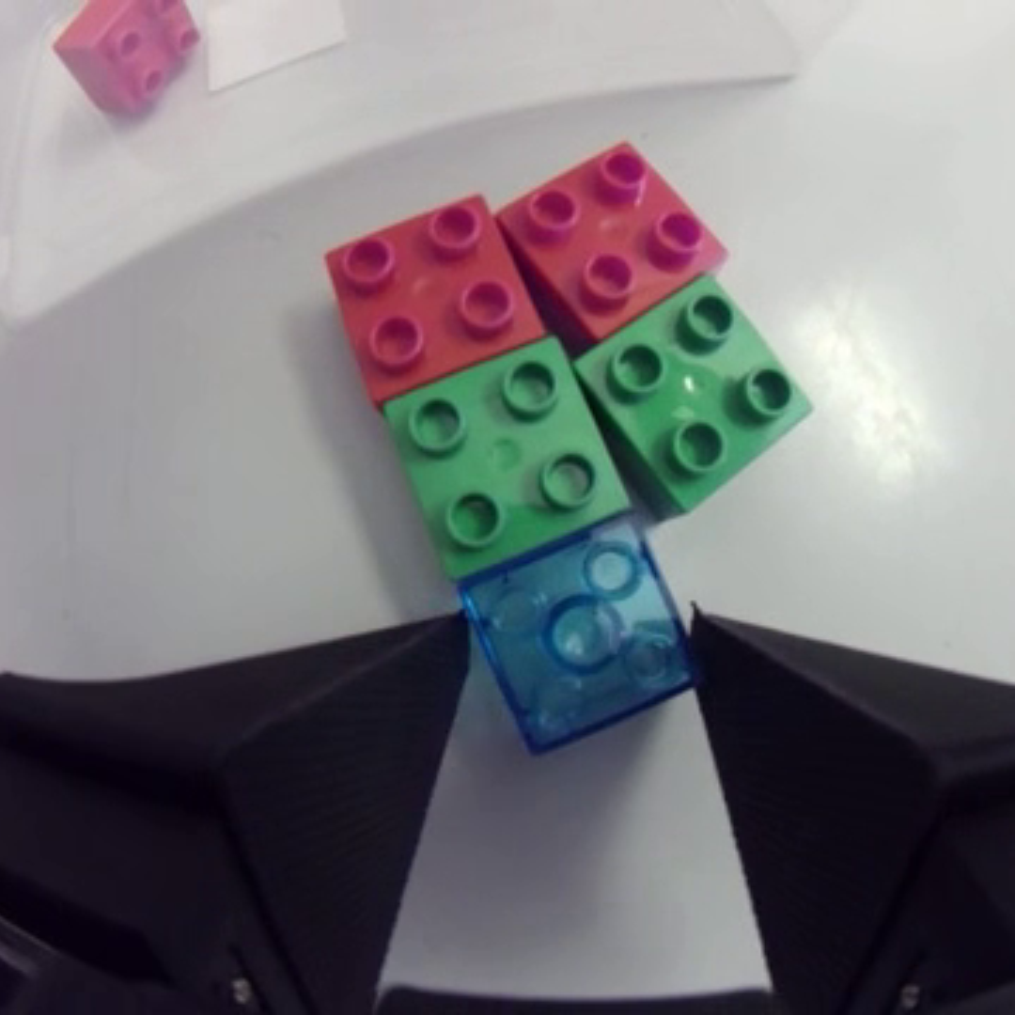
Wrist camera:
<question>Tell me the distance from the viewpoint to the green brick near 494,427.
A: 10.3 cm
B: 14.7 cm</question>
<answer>A: 10.3 cm</answer>
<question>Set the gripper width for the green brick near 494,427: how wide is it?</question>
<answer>3.1 cm</answer>
